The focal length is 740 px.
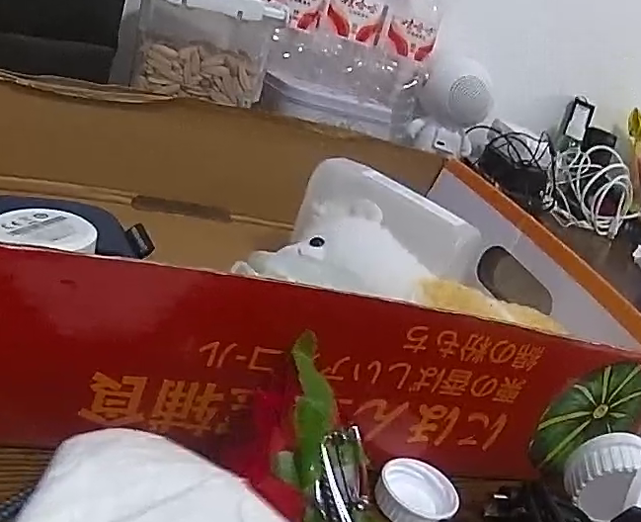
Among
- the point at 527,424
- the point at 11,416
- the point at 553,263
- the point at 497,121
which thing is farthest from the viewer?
the point at 497,121

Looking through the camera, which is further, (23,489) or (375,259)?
(375,259)

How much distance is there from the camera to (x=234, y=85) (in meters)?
0.578

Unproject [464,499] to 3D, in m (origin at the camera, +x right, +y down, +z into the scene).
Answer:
(0.056, 0.085, 0.262)

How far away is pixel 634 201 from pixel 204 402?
789 millimetres

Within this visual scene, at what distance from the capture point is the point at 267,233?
43.8 centimetres

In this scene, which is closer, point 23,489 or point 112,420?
point 23,489

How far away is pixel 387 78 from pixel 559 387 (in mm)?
504

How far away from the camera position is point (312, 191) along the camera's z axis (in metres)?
0.368

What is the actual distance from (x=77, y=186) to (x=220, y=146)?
0.084 metres

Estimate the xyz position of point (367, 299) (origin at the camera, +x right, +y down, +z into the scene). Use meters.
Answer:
(0.014, 0.011, 0.215)

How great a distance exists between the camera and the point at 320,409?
19.7 cm

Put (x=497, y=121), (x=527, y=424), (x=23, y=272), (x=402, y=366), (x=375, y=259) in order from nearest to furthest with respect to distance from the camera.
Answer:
1. (x=23, y=272)
2. (x=402, y=366)
3. (x=527, y=424)
4. (x=375, y=259)
5. (x=497, y=121)

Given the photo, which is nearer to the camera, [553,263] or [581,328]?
[581,328]

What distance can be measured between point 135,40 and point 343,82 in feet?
0.686

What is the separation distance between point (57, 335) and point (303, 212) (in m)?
0.198

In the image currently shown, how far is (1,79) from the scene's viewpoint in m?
0.357

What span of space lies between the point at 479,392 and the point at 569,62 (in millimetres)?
716

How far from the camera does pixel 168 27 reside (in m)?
0.547

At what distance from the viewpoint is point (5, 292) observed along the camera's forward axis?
177mm

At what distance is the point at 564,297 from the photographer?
357 mm

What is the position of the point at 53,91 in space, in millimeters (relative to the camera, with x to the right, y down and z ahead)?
(-136, -95, 370)

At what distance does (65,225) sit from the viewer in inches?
9.95
